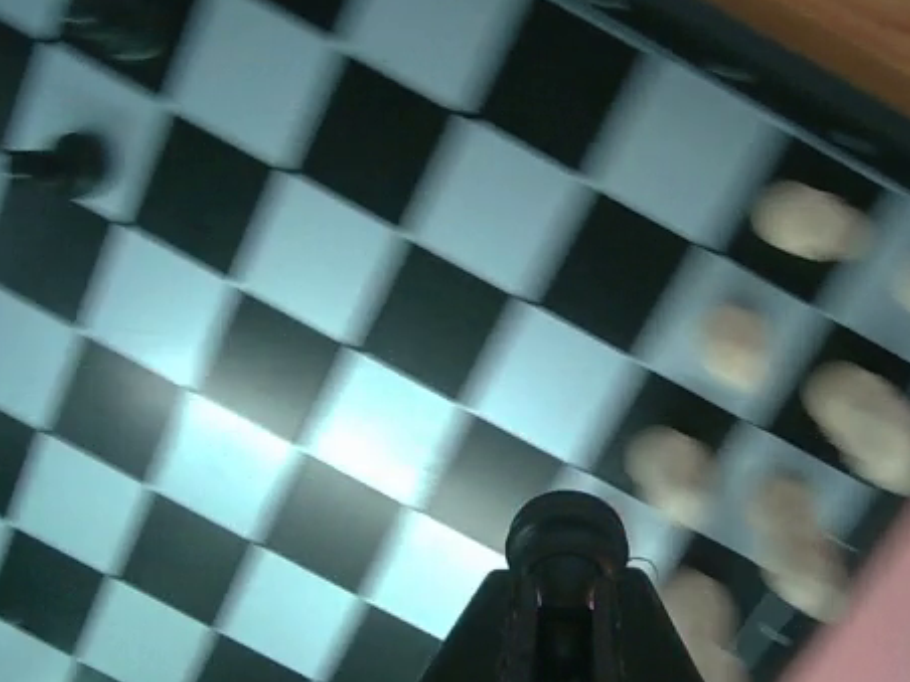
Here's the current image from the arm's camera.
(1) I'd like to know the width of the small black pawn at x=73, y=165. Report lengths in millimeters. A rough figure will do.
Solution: 12 millimeters
